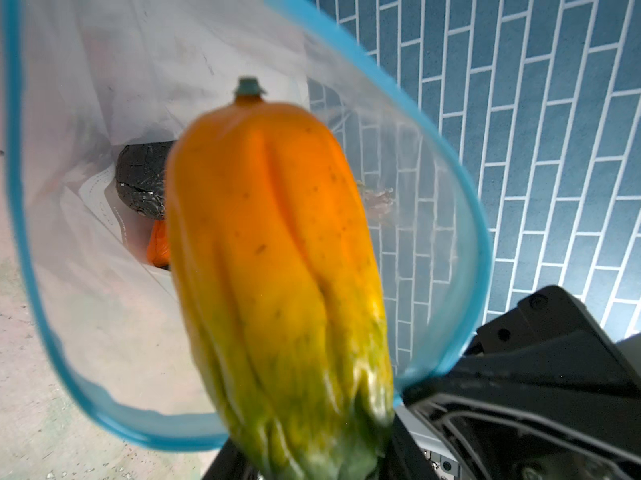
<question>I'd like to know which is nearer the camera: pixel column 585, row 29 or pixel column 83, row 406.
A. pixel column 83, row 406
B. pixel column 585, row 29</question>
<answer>A. pixel column 83, row 406</answer>
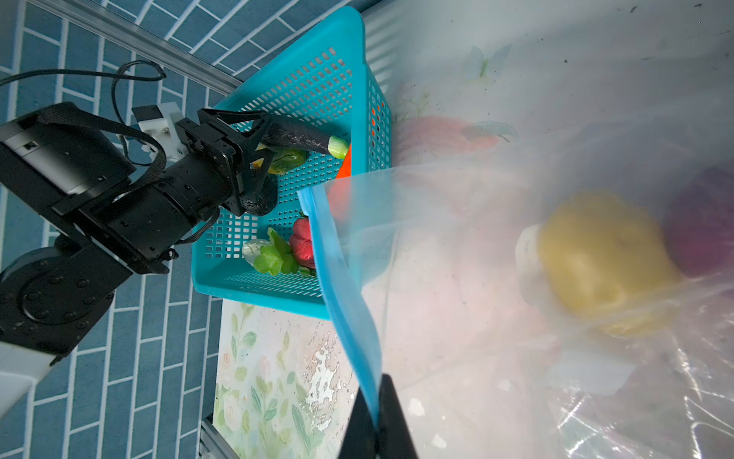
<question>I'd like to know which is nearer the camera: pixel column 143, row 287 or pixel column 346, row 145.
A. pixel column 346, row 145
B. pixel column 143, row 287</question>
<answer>A. pixel column 346, row 145</answer>
